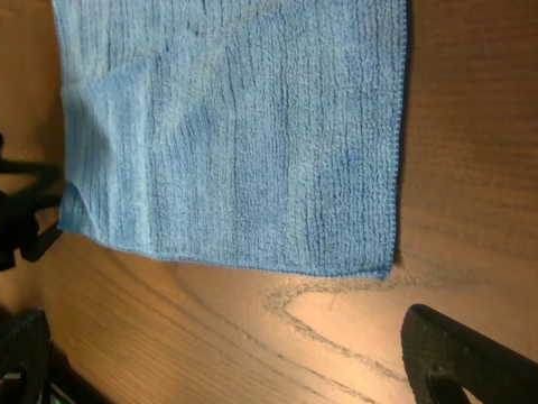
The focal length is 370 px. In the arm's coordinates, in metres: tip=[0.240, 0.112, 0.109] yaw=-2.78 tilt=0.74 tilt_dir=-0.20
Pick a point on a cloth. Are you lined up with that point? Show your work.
Cloth: pixel (232, 95)
Where the gripper would land if lowered straight down: (362, 256)
Gap right in the picture ≈ -0.085 m
Gap up in the picture ≈ 0.093 m
Picture right, in the arm's axes = (cos(yaw), sin(yaw)) = (cos(-2.78), sin(-2.78)) = (-0.935, -0.354)
Picture up, in the arm's axes = (-sin(yaw), cos(yaw)) = (0.354, -0.935)
Move = gap right * picture right + gap up * picture up = -0.085 * (-0.935, -0.354) + 0.093 * (0.354, -0.935) = (0.112, -0.057) m
Target = tip + move = (0.240, 0.112) + (0.112, -0.057) = (0.352, 0.055) m
Length of the move = sqrt(0.112^2 + (-0.057)^2) = 0.126 m
Lined up (within 0.02 m)? 0.126 >= 0.02, so no
